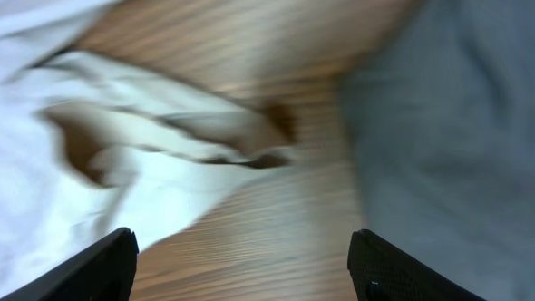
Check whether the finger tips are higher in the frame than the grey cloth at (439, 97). No.
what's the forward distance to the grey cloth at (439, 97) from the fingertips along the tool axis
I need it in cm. 10.2 cm along the approach axis.
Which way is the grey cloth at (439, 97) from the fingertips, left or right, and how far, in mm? Maybe 121 mm right.
